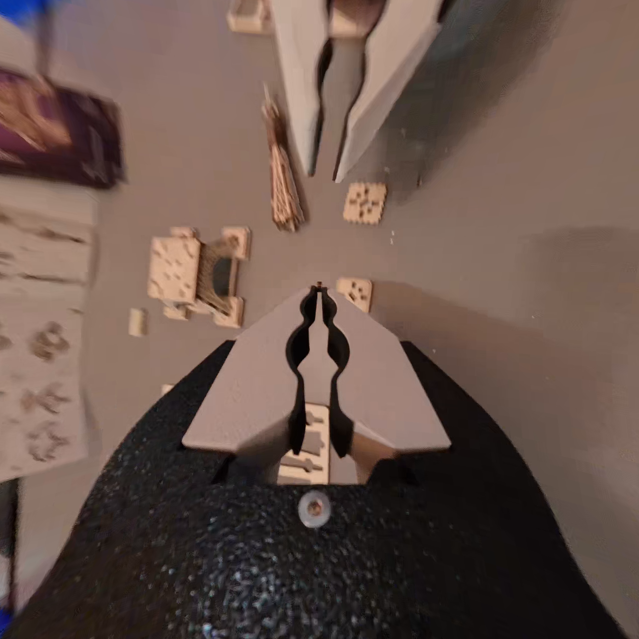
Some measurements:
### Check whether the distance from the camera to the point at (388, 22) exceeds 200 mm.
Nope.

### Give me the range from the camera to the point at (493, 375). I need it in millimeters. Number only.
174

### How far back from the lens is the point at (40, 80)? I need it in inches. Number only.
10.0

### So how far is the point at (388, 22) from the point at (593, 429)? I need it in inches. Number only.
8.7

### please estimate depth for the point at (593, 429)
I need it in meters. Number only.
0.157

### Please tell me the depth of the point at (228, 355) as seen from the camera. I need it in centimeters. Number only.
9.0

